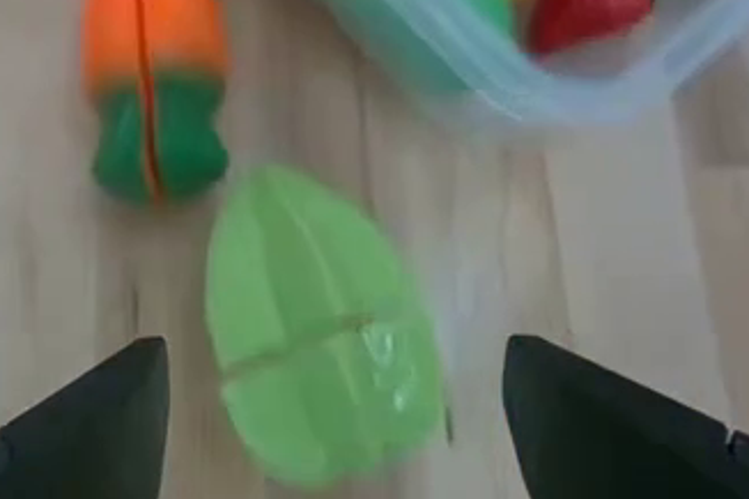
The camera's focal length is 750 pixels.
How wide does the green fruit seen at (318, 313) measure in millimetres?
I'd put it at 50 mm.
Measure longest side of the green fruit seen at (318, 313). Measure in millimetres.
close to 75 mm
